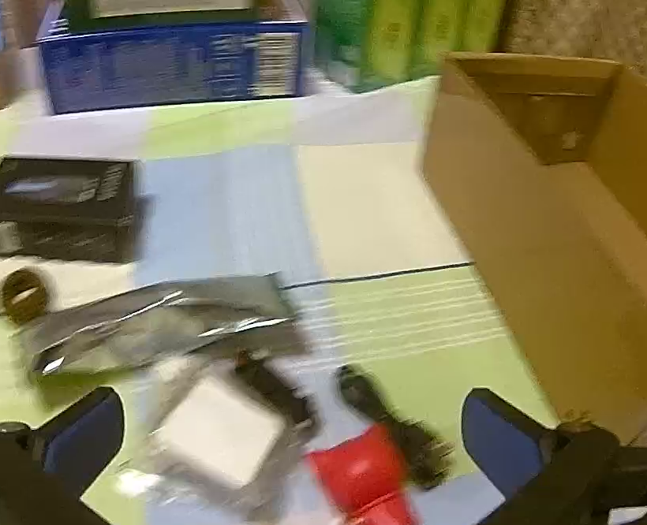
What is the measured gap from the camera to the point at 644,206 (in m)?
0.527

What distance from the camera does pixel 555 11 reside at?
770 mm

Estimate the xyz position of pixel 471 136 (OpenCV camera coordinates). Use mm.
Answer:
(116, -98, 447)

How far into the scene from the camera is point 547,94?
52.1 cm

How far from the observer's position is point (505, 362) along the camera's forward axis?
1.356ft

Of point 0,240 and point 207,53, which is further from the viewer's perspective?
point 207,53

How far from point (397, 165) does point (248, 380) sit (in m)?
0.291

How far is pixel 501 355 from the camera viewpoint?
0.419m

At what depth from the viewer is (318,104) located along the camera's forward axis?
0.627m

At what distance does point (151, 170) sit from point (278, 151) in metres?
0.123

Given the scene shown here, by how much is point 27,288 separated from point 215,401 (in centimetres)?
18.4

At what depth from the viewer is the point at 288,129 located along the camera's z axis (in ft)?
1.923

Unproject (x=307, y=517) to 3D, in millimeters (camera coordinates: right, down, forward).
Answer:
(-8, 147, 318)

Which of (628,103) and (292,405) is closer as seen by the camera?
(292,405)

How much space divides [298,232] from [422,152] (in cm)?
14.9

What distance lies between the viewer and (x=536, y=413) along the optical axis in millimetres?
383

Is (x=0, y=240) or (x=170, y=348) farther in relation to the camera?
(x=0, y=240)

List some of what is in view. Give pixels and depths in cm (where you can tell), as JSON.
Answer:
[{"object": "open cardboard box", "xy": [611, 243]}, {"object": "silver foil bag", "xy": [160, 329], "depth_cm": 35.8}, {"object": "black cable plug", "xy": [420, 452]}, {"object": "black small box", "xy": [57, 207], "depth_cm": 41.1}]
